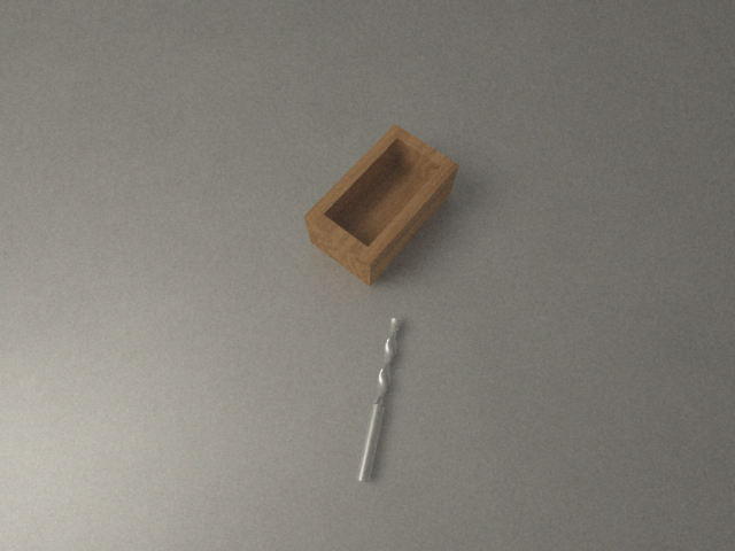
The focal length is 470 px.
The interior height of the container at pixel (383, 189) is 24 mm.
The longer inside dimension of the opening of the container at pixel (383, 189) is 66 mm.
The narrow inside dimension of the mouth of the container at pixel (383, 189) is 31 mm.
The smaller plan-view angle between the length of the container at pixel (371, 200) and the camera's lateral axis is 51 deg.
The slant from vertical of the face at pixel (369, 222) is 90 deg.
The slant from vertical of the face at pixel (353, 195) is 0 deg.
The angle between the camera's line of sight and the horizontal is 68 deg.
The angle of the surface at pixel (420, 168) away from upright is 0 deg.
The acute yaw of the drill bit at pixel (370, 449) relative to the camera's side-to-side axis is 77 deg.
